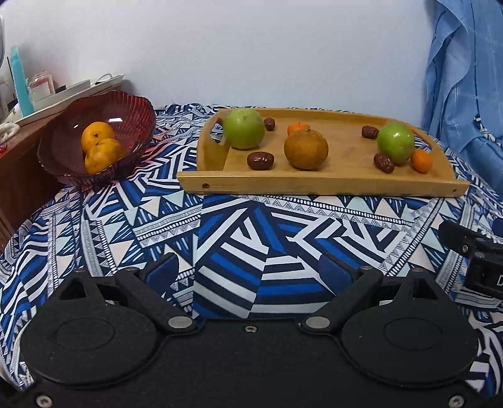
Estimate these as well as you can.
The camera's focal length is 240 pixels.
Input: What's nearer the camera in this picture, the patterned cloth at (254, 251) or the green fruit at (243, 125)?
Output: The patterned cloth
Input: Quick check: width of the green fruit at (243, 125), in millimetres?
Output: 56 mm
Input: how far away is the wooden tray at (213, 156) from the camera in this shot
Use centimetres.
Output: 28.3 cm
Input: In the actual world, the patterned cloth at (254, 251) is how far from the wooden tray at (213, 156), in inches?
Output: 5.4 in
